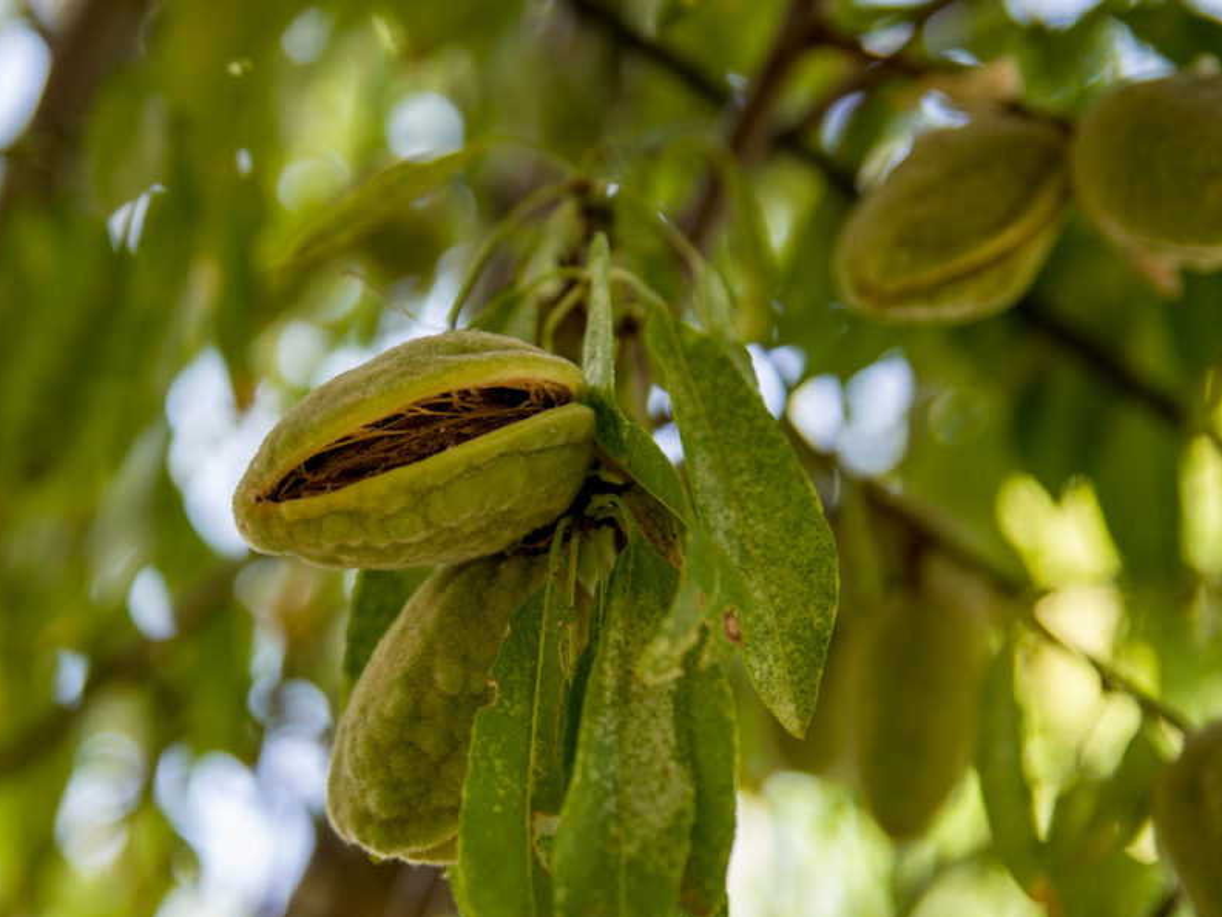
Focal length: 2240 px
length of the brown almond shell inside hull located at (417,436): 3.1 cm
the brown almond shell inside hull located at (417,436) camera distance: 21.2 cm
